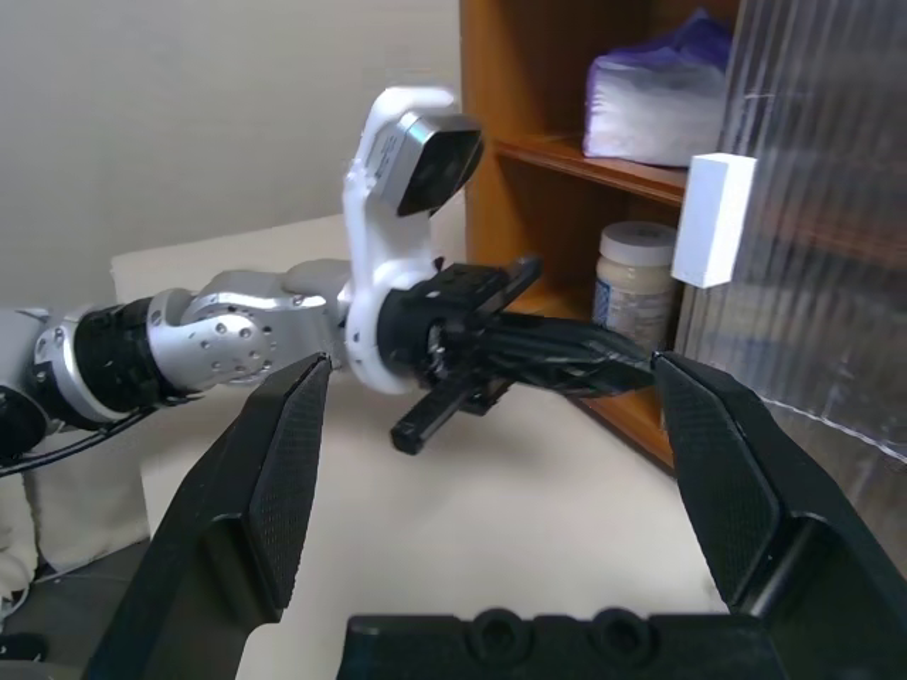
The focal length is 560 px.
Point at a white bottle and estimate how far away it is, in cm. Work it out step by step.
Position in the image: (634, 289)
Endpoints: (597, 282), (673, 288)
Size in pixels = √((673 − 597)² + (288 − 282)²) = 76 px
True size ≈ 4.8 cm
Depth = focal length × true size ÷ size in pixels = 560 × 4.8 ÷ 76 = 35.4 cm
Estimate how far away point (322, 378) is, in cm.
10.7
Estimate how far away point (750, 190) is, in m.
0.246
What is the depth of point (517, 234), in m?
0.460
